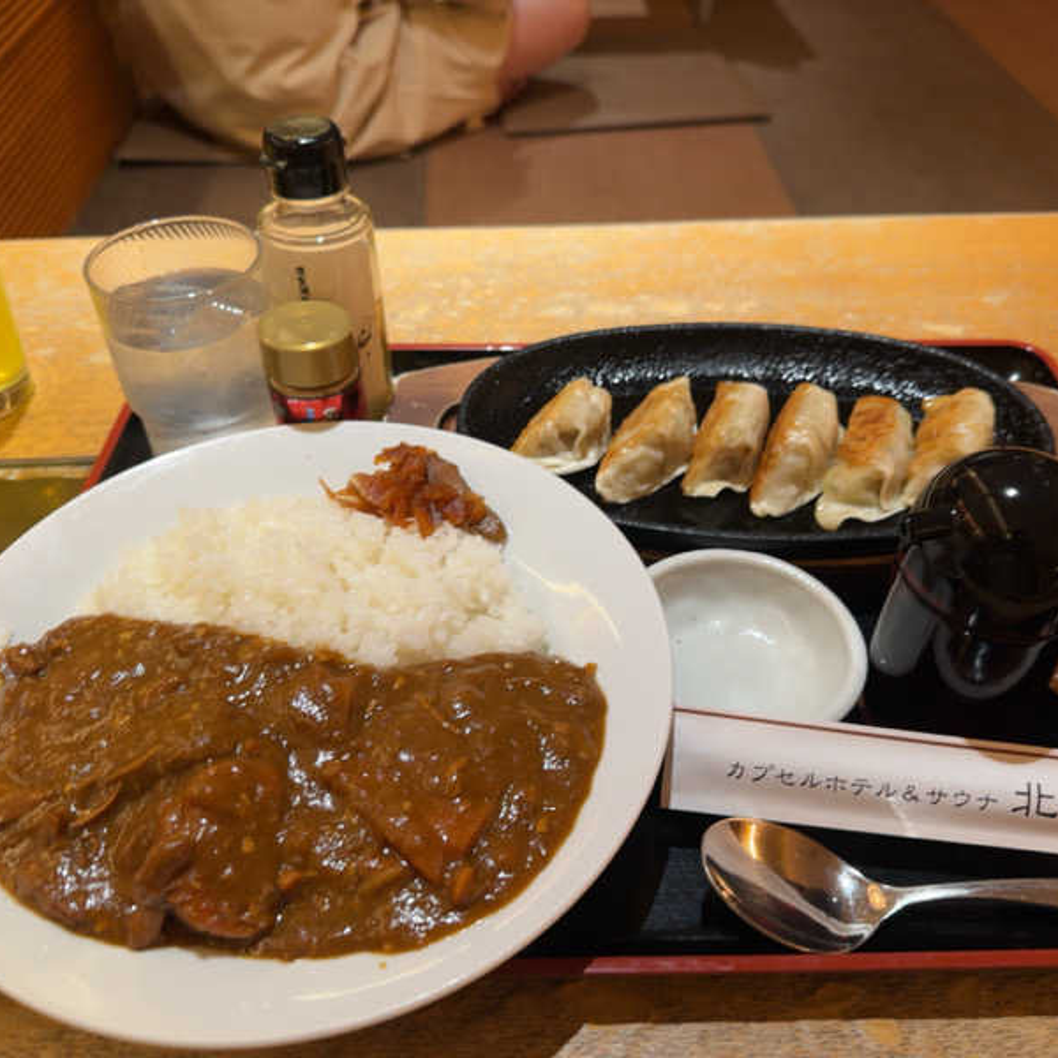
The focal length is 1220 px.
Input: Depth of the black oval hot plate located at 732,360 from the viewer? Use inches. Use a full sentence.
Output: The black oval hot plate located at 732,360 sits 23.3 in from the camera.
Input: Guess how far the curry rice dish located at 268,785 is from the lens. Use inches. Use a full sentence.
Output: The camera is separated from the curry rice dish located at 268,785 by 14.4 in.
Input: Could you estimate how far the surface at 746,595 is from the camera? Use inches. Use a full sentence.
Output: The z-distance from the camera to the surface at 746,595 is 18.3 in.
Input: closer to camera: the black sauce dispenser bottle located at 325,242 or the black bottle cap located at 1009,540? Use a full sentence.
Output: Between the black sauce dispenser bottle located at 325,242 and the black bottle cap located at 1009,540, the one more in the foreground is the black bottle cap.
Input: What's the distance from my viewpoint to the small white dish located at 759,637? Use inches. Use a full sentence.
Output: The small white dish located at 759,637 is at a depth of 18.1 in.
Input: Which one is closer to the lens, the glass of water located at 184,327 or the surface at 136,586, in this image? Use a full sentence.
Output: Looking at the glass of water located at 184,327 and the surface at 136,586, what sits nearer the lens is the surface at 136,586.
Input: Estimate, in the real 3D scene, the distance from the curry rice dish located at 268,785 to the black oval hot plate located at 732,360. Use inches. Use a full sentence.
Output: Measured point to point, the curry rice dish located at 268,785 and the black oval hot plate located at 732,360 are 12.8 in apart.
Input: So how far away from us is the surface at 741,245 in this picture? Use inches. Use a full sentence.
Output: The surface at 741,245 appears at a camera distance of 27.0 in.
